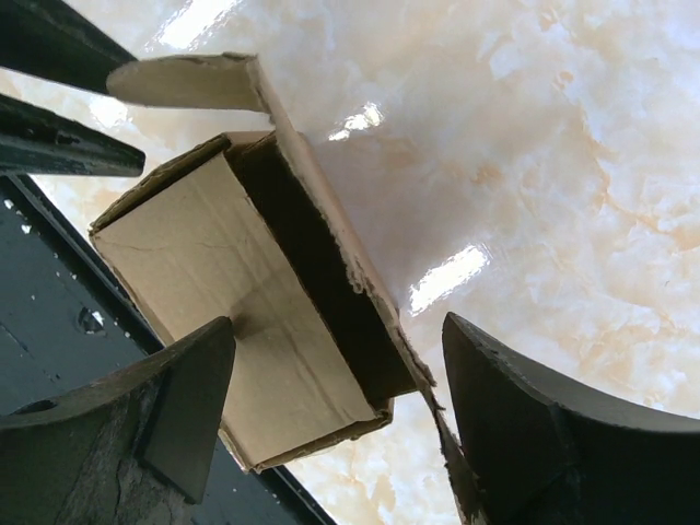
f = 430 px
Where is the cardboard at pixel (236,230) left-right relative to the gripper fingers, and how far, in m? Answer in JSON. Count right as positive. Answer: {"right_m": -0.033}
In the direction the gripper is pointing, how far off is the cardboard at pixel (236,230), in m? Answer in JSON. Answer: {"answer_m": 0.018}
